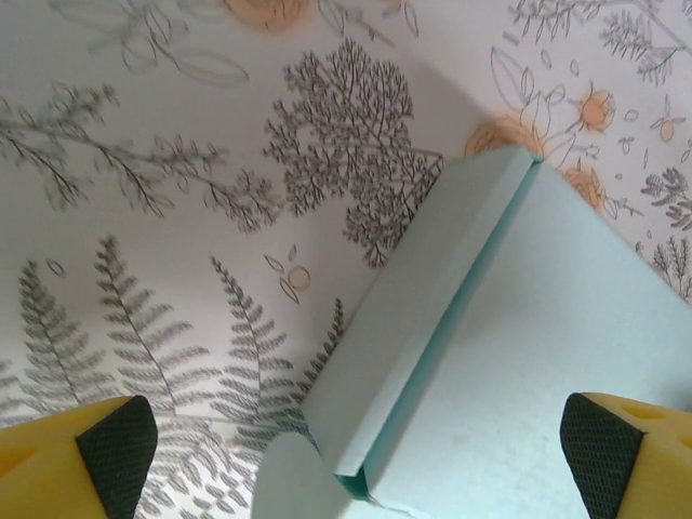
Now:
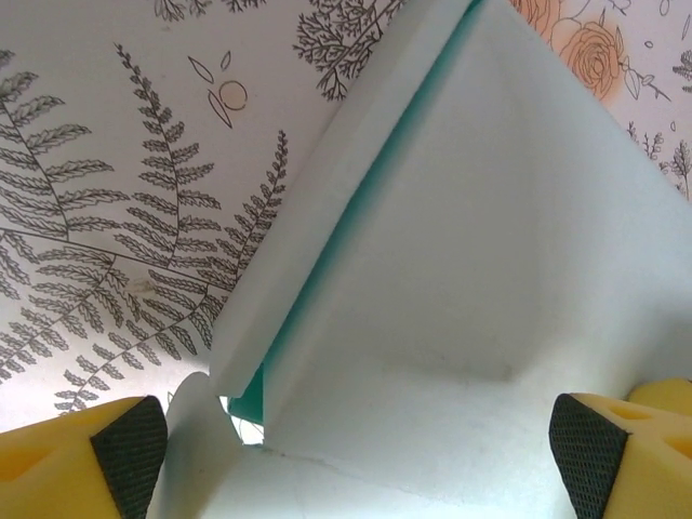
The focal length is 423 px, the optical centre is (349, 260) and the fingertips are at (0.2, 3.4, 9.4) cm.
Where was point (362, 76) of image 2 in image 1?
[403, 242]
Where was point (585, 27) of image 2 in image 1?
[567, 174]
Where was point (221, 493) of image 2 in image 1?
out of view
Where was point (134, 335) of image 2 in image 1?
[226, 485]
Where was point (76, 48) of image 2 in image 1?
[181, 265]
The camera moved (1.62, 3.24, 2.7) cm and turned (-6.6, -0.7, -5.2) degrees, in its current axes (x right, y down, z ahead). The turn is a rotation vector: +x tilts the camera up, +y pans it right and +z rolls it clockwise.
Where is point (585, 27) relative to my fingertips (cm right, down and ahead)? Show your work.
In image 1: (567, 174)
Lens distortion: small
With the camera's turn undone = (567, 174) rotated by (6.6, 0.7, 5.2) degrees = (589, 143)
Disparity in y = 143 - 27 = 116 px
Pixels from centre = 143 - 260 = -117 px
Depth = (focal length × move down - pixels from centre × move ahead) / disparity = (423 × 3.24 - (-117) × 2.7) / 116 = (1370.52 - (-315.9)) / 116 = 1686.42 / 116 = 14.5 cm
Right of the camera ≈ 8.2 cm
Down from the camera ≈ -8.0 cm
From the fingertips = (right, down, depth) - fingertips = (8.2, -8.0, 14.5) - (0.2, 3.4, 9.4) = (8.0, -11.4, 5.1) cm
Between the fingers? no
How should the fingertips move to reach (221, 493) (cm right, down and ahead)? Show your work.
In image 1: out of view, so can't triangulate
Depth ≈ 8.9 cm
Right of the camera = (x - centre x) × depth / focal length = (221 - 349) × 8.9 / 423 = -2.7 cm
Down from the camera = (y - centre y) × depth / focal length = (493 - 260) × 8.9 / 423 = 4.9 cm
From the fingertips = (right, down, depth) - fingertips = (-2.7, 4.9, 8.9) - (0.2, 3.4, 9.4) = (-2.9, 1.5, -0.5) cm
Between the fingers? maybe
